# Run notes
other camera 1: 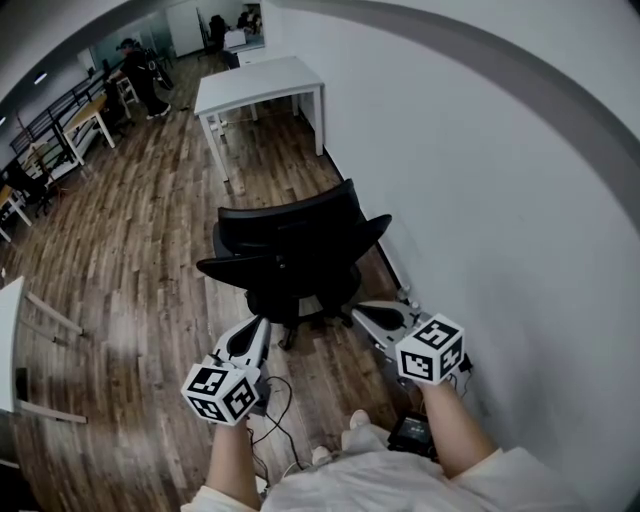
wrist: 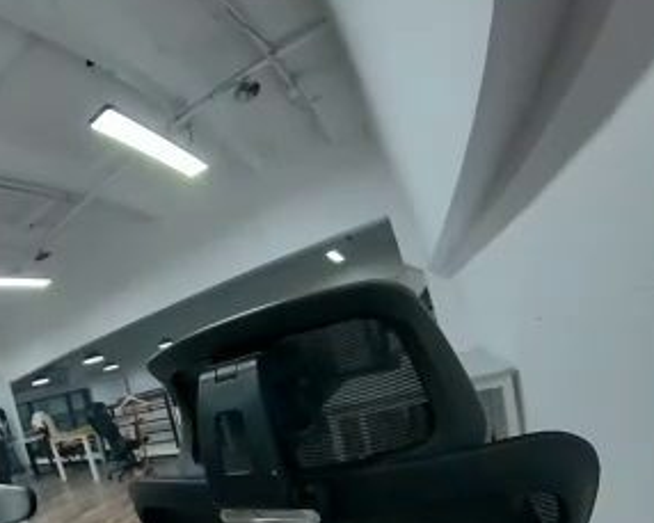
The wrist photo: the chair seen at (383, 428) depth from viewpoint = 0.322 meters
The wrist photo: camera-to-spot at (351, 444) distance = 0.315 meters
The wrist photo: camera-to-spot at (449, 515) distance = 0.263 meters
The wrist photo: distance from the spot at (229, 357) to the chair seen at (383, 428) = 0.166 meters
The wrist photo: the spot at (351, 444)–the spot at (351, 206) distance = 4.069 meters
